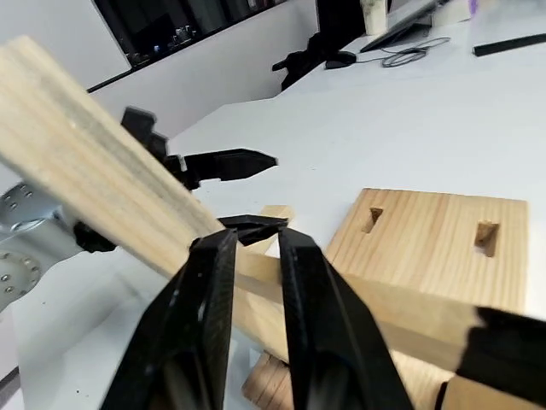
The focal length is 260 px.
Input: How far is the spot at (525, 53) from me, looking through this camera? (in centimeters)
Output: The camera is 44.7 centimeters from the spot at (525, 53).
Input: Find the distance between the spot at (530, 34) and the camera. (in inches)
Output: The spot at (530, 34) sits about 19.5 inches away.
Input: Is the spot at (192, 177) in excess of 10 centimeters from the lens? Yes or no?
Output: yes
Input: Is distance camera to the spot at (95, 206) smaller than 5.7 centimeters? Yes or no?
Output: no
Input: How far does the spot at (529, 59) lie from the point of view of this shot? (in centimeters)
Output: 42.6 centimeters, roughly.
